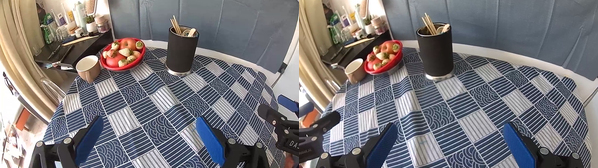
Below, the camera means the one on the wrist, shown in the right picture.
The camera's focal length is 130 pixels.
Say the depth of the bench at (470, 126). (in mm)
Roughly 322 mm from the viewpoint.
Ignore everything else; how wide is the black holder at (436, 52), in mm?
roughly 100 mm
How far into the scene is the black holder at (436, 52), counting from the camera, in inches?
14.7 in, roughly.
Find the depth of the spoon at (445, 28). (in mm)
I'd say 370 mm.
